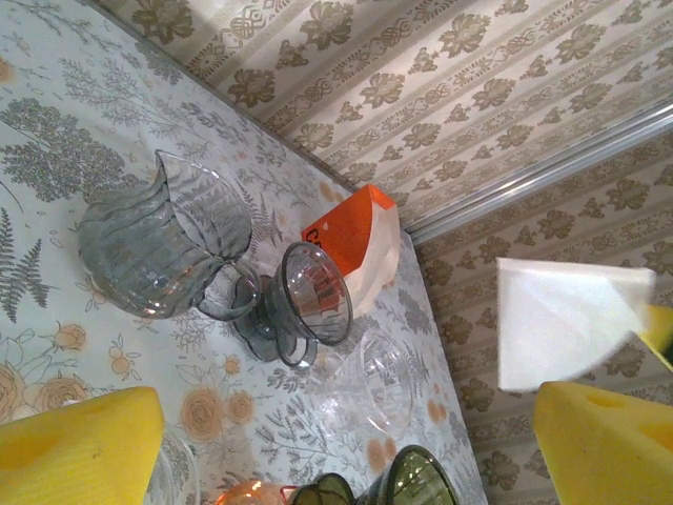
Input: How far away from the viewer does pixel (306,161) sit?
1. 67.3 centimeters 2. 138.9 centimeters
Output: 1
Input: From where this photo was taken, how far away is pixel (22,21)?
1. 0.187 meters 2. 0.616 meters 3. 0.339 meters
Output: 3
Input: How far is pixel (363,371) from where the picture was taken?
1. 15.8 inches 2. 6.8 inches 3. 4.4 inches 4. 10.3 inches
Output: 1
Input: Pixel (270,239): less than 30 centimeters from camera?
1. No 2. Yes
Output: 1
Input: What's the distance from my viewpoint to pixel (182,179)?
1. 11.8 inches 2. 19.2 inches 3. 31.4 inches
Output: 1
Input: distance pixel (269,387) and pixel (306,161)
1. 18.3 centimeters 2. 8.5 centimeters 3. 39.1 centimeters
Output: 3
